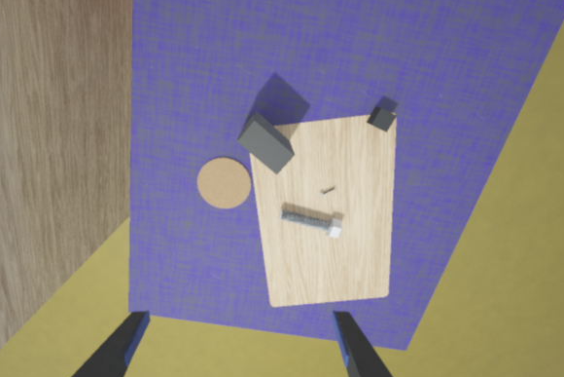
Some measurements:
Estimate the distance between the fingertips and pixel (253, 14).
=> approximately 435 mm
teleop check: sideways distance from claw to the bolt at (312, 221)?
=> right 92 mm
What's the approach-axis offset to the bolt at (312, 221) from the fingertips?
=> approximately 381 mm
How much further along its pointing direction must the tool tip go to reach the level of the cube at (381, 119)?
=> approximately 370 mm
quick one: wrist camera frame, up or down for the fingers to point at the cube at (381, 119)
=> up
What move in the plane at right angles to the fingers makes the tool tip face the box at (265, 143) head-on?
=> right 11 mm, up 19 mm
